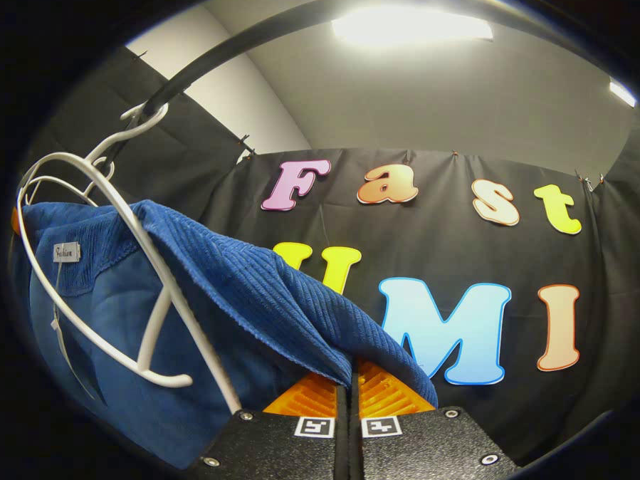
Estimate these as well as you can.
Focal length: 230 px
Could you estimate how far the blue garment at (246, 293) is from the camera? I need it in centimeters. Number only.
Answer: 10.8
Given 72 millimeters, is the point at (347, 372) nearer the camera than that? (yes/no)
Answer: no
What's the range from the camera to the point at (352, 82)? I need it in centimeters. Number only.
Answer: 151.5
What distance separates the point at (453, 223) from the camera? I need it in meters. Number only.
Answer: 0.692
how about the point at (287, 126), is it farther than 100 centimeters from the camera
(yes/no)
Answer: yes
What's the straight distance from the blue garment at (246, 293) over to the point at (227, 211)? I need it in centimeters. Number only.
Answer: 104.6
